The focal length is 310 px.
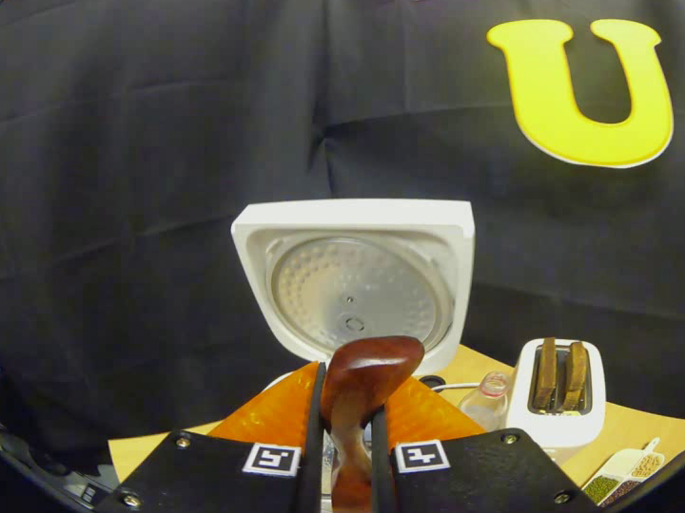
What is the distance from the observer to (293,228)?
28.5 cm

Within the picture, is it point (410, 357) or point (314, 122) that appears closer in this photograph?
point (410, 357)

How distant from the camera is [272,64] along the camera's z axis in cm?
63.2

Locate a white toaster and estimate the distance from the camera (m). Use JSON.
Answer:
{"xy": [556, 391], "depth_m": 0.254}

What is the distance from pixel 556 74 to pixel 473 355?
0.669 meters

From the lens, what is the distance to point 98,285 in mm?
753

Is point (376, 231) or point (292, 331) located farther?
point (292, 331)

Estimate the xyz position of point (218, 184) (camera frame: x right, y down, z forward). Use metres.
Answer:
(-0.344, -0.220, 0.775)

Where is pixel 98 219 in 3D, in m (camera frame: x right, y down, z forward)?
(-0.740, -0.108, 0.702)

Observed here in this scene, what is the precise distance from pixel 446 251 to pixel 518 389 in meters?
0.234

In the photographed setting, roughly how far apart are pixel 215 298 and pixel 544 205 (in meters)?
0.896

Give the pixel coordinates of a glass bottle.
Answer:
(484, 401)

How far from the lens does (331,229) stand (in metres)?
0.271

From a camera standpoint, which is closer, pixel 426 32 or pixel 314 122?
pixel 426 32

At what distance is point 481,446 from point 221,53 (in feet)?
3.388

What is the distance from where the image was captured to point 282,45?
0.602 meters

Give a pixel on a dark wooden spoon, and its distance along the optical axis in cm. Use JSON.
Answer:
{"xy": [370, 363], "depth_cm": 8.8}

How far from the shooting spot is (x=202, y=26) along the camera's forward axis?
61.2cm

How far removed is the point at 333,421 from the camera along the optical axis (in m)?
0.099

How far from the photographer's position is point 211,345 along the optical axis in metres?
0.972

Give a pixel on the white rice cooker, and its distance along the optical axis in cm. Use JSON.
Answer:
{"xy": [356, 287], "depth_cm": 30.4}
